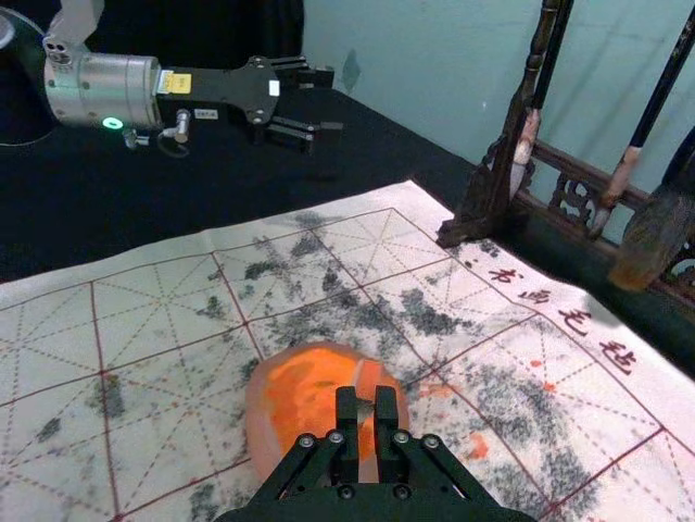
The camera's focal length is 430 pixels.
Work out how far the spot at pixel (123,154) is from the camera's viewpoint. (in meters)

Approximately 0.545 m.

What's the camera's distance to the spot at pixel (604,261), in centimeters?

Roughly 29.6 cm from the viewpoint.

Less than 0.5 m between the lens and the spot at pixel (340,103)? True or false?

False.

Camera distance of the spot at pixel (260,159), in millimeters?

Its depth is about 552 mm.

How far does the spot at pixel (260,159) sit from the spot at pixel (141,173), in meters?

It's about 0.143 m.

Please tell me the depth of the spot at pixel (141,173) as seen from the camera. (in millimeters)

Around 506 mm.

